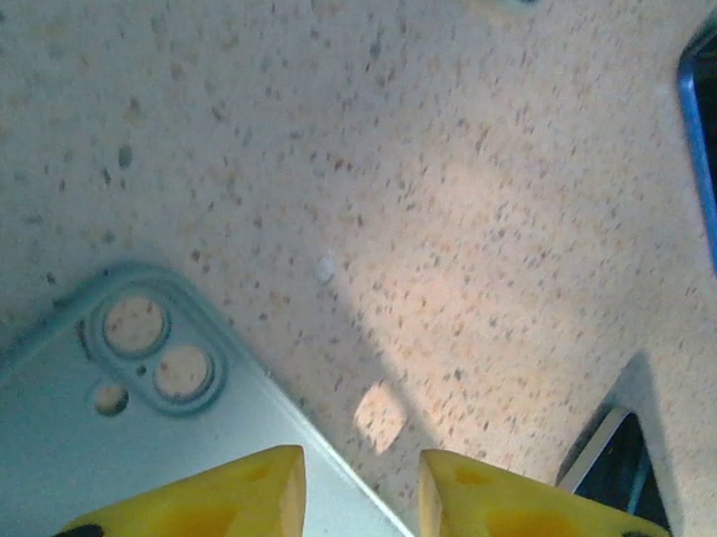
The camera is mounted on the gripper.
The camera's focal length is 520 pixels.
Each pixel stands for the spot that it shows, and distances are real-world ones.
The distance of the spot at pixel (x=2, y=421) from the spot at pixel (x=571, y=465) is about 0.235 metres.
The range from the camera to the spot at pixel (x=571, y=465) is 0.248 metres.
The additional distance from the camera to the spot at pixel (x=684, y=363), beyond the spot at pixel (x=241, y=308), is 0.168 metres.
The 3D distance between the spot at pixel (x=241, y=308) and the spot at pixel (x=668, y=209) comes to 0.252 metres.
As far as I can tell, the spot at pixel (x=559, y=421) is 0.239 metres from the camera.
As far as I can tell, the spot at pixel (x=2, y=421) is 0.110 metres from the camera.
